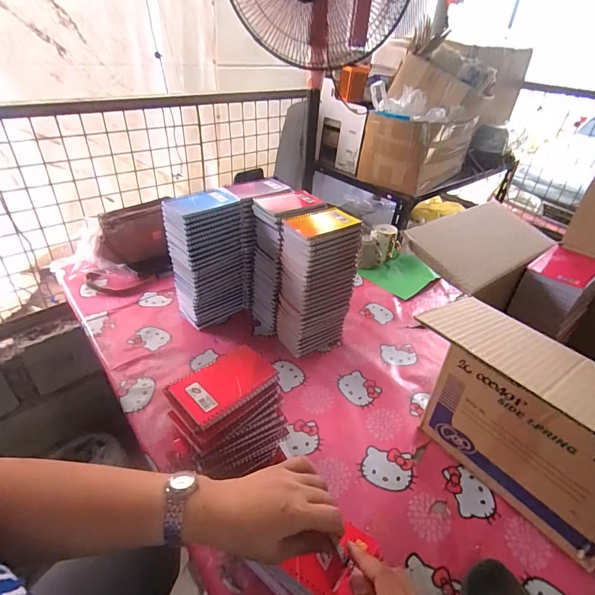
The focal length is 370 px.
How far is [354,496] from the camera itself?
56.4 centimetres

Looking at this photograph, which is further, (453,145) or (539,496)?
(453,145)

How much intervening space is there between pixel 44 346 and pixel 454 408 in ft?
3.656

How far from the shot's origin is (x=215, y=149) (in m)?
1.212

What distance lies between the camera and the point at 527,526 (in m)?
0.537

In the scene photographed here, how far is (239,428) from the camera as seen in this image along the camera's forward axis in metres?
0.489

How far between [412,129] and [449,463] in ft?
2.874

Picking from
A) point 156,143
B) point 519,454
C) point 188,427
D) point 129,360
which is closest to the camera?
point 188,427

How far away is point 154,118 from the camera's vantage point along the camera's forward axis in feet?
3.401

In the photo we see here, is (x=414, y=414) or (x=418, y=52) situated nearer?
(x=414, y=414)

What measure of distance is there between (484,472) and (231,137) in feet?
3.804

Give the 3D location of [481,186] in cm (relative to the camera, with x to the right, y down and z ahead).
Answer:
(82.3, -49.6, 164.0)

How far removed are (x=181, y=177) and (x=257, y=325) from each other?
1.994ft

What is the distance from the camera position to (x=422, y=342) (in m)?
0.849

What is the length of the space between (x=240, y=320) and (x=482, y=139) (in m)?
1.209

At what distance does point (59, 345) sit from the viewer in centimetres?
109.5

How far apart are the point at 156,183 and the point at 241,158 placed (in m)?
0.322

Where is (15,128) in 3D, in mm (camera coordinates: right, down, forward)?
(-645, -387, 840)

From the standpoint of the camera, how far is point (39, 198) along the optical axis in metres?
0.942

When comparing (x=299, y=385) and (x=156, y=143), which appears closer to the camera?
(x=299, y=385)

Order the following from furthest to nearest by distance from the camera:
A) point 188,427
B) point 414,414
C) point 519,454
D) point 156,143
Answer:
point 156,143 → point 414,414 → point 519,454 → point 188,427

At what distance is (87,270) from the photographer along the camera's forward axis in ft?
3.181

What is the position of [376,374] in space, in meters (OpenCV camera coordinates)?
(0.165, 0.160, 0.763)
